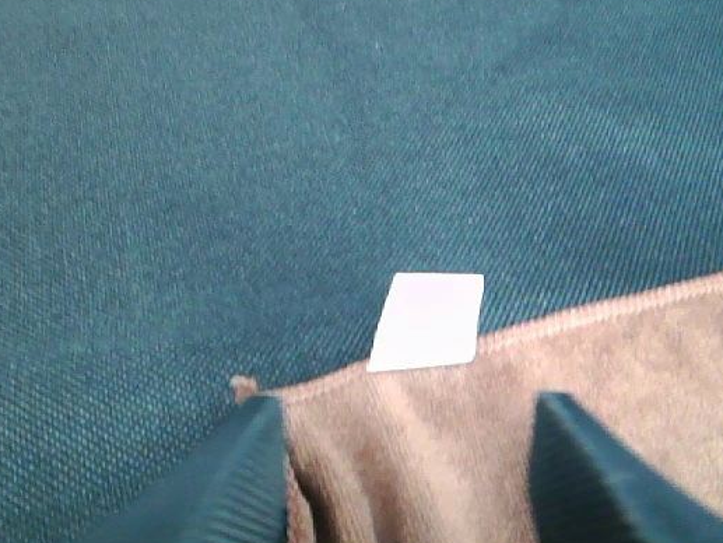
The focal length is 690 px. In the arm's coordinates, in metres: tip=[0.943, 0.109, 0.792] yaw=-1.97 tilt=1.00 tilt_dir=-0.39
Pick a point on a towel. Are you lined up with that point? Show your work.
Towel: at (687, 405)
Where the gripper would land if lowered vertically: (403, 538)
Offset right in the image ≈ 0.079 m
Offset up in the image ≈ 0.036 m
Image right, in the arm's axes = (cos(yaw), sin(yaw)) = (cos(-1.97), sin(-1.97)) = (-0.389, -0.921)
Image up, in the arm's axes = (-sin(yaw), cos(yaw)) = (0.921, -0.389)
Move = offset right × image right + offset up × image up = 0.079 × (-0.389, -0.921) + 0.036 × (0.921, -0.389) = (0.002, -0.087) m
Target = tip + move = (0.943, 0.109) + (0.002, -0.087) = (0.945, 0.022) m
Distance to move = √(0.002² + (-0.087)²) = 0.087 m
Lined up (within 0.02 m)? 0.087 ≥ 0.02, so no
